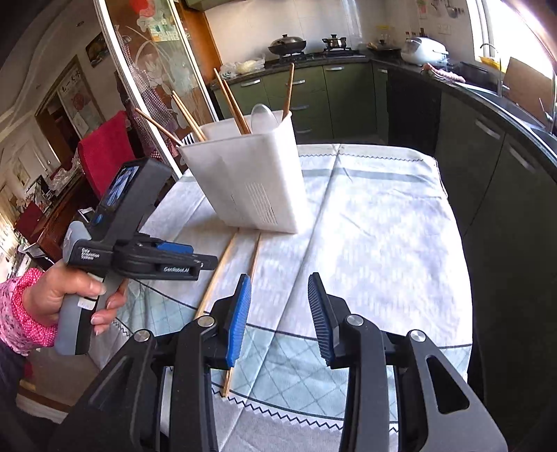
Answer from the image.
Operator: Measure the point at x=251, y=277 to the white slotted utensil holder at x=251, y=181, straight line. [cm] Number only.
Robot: 12.1
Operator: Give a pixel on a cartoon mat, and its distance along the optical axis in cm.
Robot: cartoon mat not visible
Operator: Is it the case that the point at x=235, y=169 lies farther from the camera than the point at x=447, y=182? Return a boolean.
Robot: false
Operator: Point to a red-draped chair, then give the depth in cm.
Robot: x=104, y=153, 76.0 centimetres
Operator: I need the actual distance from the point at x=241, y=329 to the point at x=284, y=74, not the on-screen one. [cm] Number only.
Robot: 171.1
